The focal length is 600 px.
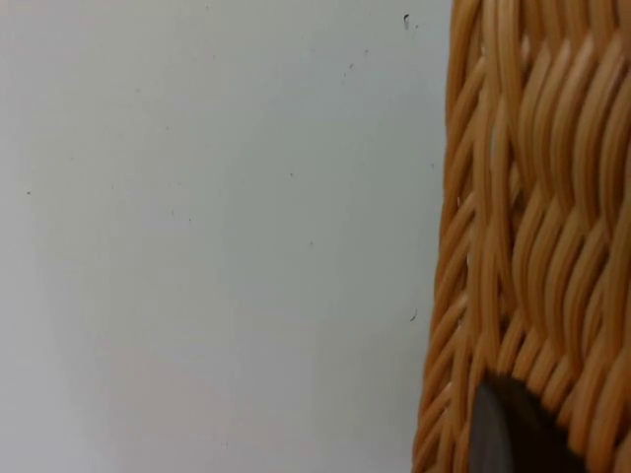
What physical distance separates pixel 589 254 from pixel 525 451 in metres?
0.035

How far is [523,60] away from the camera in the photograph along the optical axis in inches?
4.32

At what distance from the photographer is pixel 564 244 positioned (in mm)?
104

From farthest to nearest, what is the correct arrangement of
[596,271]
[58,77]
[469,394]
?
[58,77]
[469,394]
[596,271]

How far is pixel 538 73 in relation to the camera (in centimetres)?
10.6

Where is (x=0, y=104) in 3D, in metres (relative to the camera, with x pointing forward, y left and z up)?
(0.179, 0.093, 0.042)

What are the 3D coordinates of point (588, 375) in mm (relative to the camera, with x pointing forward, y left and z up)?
(99, -44, -21)

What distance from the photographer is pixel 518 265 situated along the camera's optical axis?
0.113 meters

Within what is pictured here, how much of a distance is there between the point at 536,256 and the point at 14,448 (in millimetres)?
188

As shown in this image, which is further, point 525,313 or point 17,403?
point 17,403

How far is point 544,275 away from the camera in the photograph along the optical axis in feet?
0.356

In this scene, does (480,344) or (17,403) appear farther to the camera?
(17,403)

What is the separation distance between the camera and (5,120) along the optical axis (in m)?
0.180

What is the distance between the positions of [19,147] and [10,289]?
46 millimetres

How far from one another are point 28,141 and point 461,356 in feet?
0.455

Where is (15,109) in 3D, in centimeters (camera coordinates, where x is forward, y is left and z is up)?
(17.9, 8.9, 4.0)

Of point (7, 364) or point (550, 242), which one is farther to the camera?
point (7, 364)

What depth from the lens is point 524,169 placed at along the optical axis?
0.368 ft

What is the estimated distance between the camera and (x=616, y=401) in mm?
96

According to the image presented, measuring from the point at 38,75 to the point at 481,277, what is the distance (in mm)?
138

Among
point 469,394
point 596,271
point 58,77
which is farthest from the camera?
point 58,77

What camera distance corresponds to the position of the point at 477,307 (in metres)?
0.127
